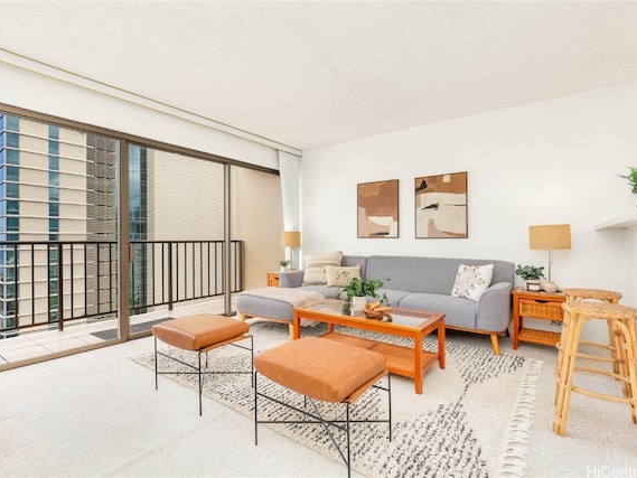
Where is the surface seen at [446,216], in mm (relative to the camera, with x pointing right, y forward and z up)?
(1553, 4061, 273)

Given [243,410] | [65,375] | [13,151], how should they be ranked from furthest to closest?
[13,151], [65,375], [243,410]

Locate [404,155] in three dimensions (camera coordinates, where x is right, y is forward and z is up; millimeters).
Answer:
(1140, 4415, 1109)

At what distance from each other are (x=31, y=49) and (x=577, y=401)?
451cm

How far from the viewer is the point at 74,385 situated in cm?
241

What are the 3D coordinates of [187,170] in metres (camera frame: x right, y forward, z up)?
(-1.88, 4.84, 0.98)

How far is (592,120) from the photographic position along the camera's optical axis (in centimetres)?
323

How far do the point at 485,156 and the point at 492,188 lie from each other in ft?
1.26

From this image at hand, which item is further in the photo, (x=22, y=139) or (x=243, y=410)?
(x=22, y=139)

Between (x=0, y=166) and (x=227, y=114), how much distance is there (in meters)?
2.17

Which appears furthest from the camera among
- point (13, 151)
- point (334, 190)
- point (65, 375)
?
point (334, 190)

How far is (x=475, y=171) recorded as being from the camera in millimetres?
3880

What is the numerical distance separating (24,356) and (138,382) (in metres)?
1.44

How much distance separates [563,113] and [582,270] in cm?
158

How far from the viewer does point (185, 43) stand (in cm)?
243

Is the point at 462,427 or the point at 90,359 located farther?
the point at 90,359

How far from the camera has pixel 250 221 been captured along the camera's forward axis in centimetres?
581

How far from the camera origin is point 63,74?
282 centimetres

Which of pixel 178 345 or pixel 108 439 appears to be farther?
pixel 178 345

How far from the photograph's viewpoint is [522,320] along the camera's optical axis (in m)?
3.46

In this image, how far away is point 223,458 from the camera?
5.26ft

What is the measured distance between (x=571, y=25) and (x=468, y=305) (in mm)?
2234

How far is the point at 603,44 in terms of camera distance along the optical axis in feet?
8.01
